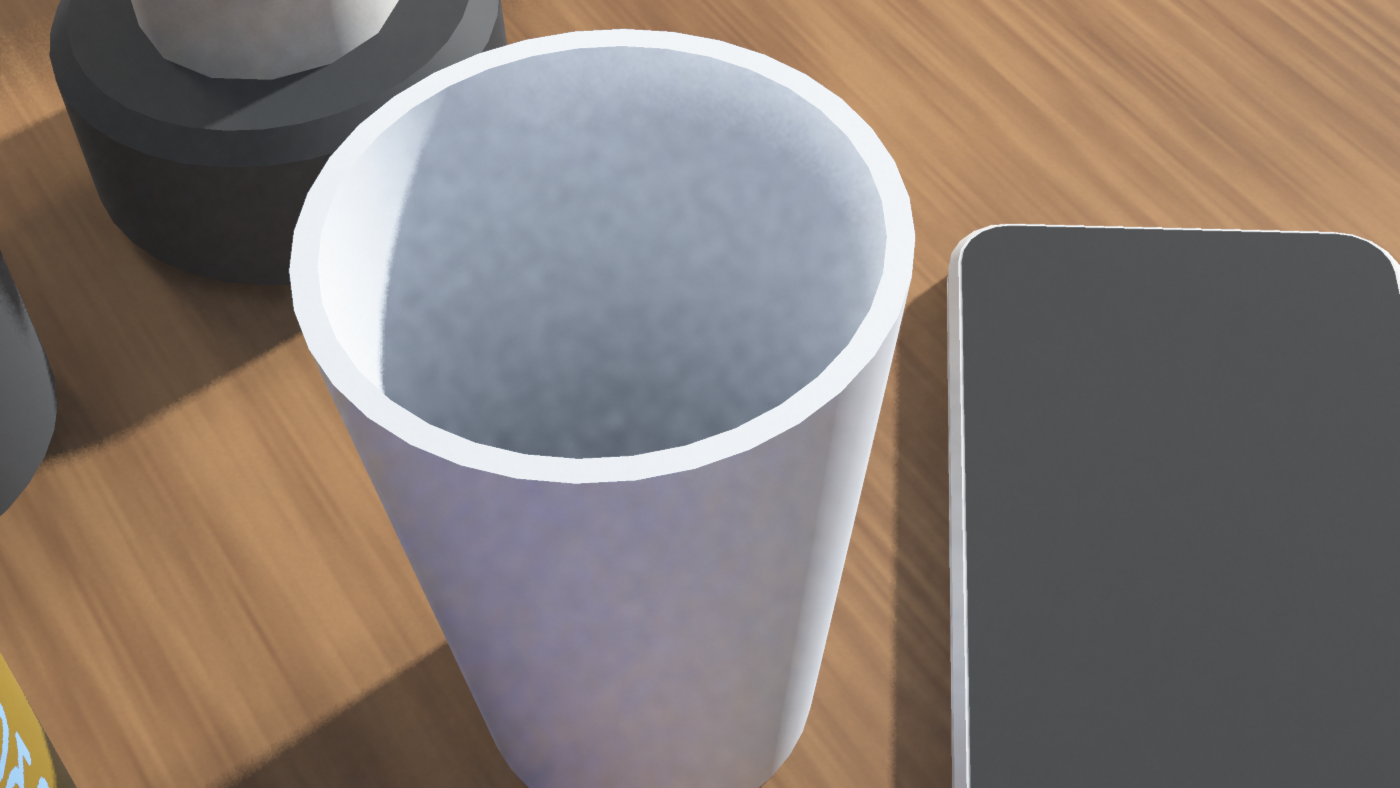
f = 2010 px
Operator: From where the camera stands, is the cup at <616, 328> or point <158, 184> closer?
Options: the cup at <616, 328> | point <158, 184>
Robot: the cup at <616, 328>
Operator: From where the camera stands, is point <586, 421> or point <875, 25> closer?
Options: point <586, 421> | point <875, 25>
Robot: point <586, 421>
Operator: From where the camera stands, is point <1183, 260> or point <1229, 655> closer?
Options: point <1183, 260> | point <1229, 655>
Robot: point <1229, 655>
Operator: Depth to point <1109, 635>, please.
Options: 13.3 cm | 58.4 cm | 27.9 cm
Robot: 27.9 cm
Operator: Depth reading at point <477, 733>?
Options: 99.2 cm | 28.2 cm | 52.9 cm
Robot: 28.2 cm
